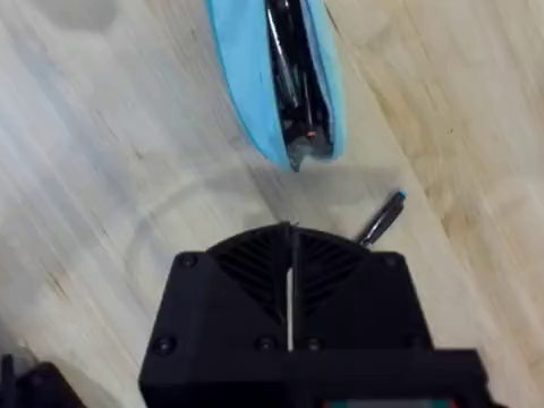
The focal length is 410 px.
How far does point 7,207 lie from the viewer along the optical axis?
37.1cm

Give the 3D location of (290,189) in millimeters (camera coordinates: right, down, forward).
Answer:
(18, -13, 386)

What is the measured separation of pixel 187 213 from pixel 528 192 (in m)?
0.333

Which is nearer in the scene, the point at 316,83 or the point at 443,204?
the point at 316,83

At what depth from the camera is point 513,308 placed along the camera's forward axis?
41.8 centimetres

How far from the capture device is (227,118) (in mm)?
372

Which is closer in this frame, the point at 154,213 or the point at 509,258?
the point at 154,213

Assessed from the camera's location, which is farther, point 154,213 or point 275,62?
point 154,213

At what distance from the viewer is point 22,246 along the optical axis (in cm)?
37.6

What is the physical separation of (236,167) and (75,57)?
0.165 metres

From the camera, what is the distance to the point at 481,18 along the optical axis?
0.377 m

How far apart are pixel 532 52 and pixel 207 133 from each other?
31.6 cm

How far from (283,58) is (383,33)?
0.108 metres

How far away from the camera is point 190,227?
384mm

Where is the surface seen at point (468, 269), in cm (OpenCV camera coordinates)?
(19.6, 6.5, 40.9)

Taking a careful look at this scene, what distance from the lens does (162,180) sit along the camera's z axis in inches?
14.81

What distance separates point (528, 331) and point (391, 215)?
199mm

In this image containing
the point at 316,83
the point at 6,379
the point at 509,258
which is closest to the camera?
the point at 316,83

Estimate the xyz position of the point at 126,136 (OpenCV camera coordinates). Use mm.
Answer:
(-128, -60, 369)

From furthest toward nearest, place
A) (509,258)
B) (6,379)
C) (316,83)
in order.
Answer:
(509,258), (6,379), (316,83)

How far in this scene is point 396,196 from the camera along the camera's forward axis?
0.389 metres

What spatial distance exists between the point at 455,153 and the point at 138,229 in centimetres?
30.5

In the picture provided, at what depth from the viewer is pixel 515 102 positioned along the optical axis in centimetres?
38.9
